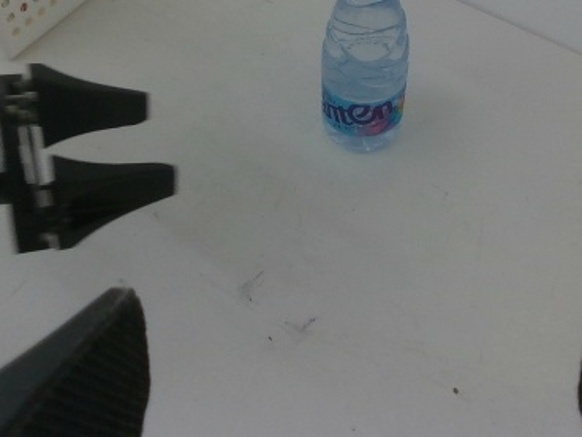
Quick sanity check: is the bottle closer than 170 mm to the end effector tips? No
